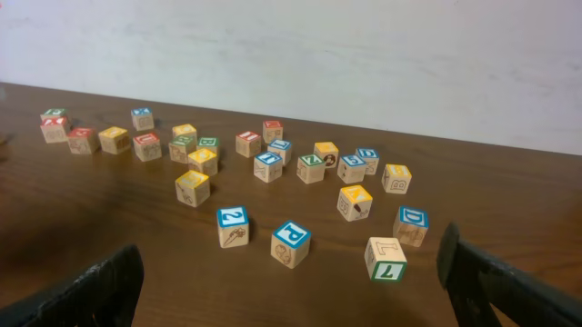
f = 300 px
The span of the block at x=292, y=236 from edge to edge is 4.2 cm.
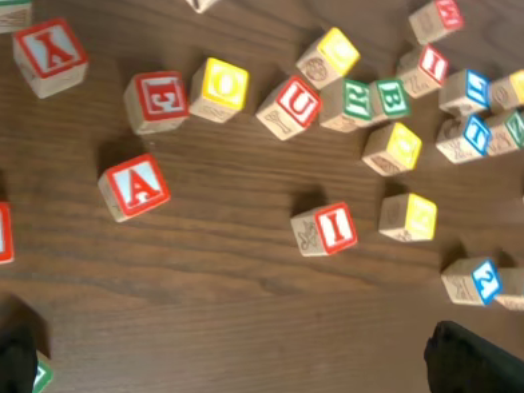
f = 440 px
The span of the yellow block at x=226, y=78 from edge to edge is 3.0 cm.
